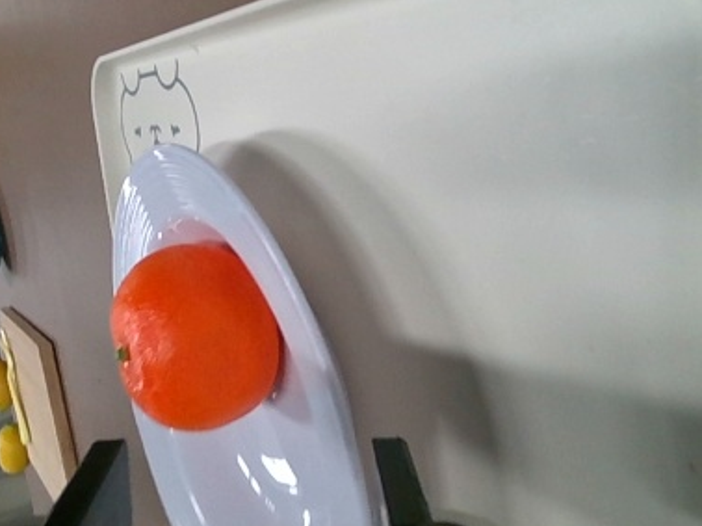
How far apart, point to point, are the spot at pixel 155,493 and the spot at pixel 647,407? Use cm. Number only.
45.3
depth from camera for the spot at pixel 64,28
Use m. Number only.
0.495
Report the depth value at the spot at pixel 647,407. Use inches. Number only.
6.4
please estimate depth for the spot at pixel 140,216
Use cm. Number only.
30.1
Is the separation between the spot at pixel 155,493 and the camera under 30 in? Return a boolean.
true
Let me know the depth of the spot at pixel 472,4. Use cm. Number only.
17.3
